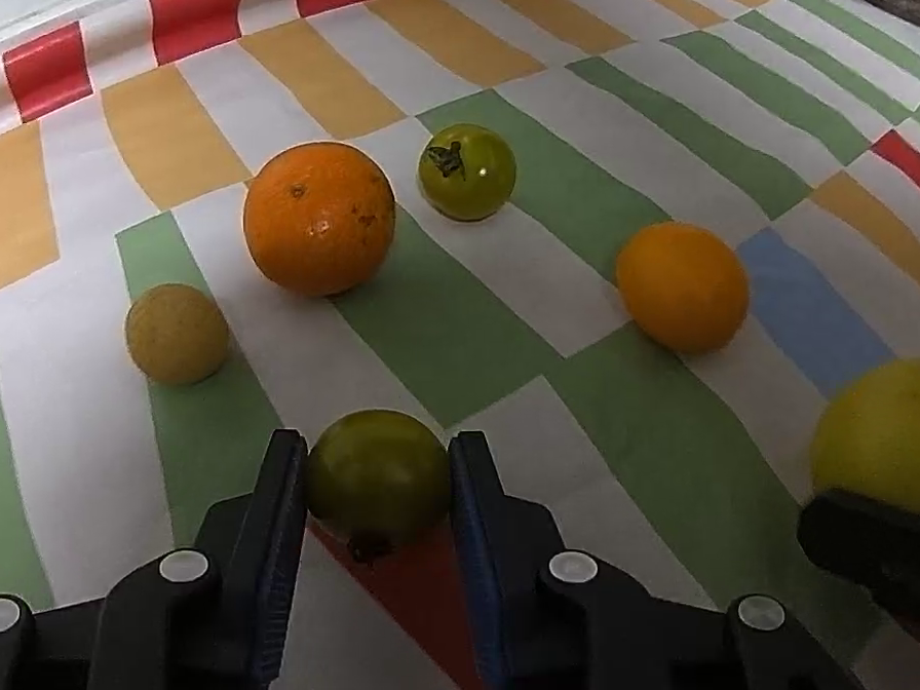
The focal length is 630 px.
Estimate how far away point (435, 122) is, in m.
0.231
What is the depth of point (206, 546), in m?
0.087
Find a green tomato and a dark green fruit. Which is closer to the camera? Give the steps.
Green tomato: at (467, 173), depth: about 18.0 cm
Dark green fruit: at (377, 488), depth: about 10.8 cm
Depths: 10.8 < 18.0
Closer to the camera: dark green fruit
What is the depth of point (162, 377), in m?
0.152
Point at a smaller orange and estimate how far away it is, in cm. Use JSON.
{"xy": [683, 288], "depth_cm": 14.3}
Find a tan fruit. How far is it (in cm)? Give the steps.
Position in the image: (177, 334)
Opposite edges: (152, 286), (200, 382)
Span in the image = sqrt((200 - 152)^2 + (382 - 286)^2) = 107 px
True span: about 2.7 cm
Distance from the camera = focal length * true span / span in the image = 630 * 2.7 / 107 = 15.9 cm
